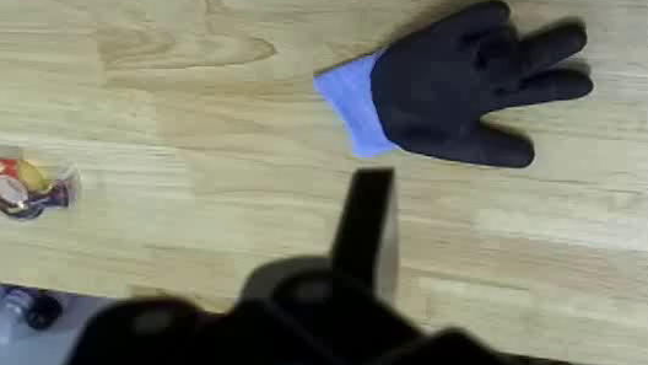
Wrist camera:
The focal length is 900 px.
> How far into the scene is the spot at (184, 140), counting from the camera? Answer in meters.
0.727 meters
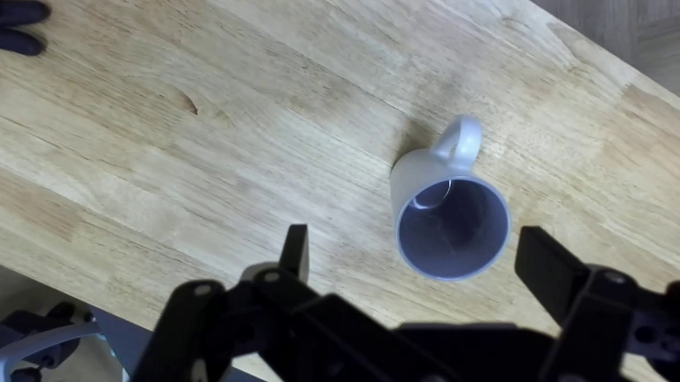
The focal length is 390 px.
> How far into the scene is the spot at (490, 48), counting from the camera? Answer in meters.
0.364 meters
